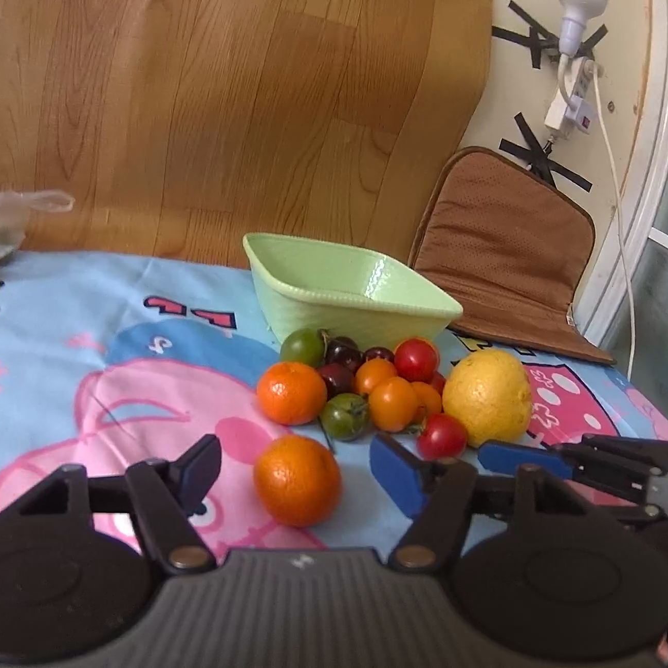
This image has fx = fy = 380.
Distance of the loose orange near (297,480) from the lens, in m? 0.148 meters
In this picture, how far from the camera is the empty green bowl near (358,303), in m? 0.259 meters
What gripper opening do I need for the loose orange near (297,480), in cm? 4.0 centimeters
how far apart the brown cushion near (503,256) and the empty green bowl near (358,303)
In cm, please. 39.4 centimeters
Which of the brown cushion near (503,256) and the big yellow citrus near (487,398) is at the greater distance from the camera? the brown cushion
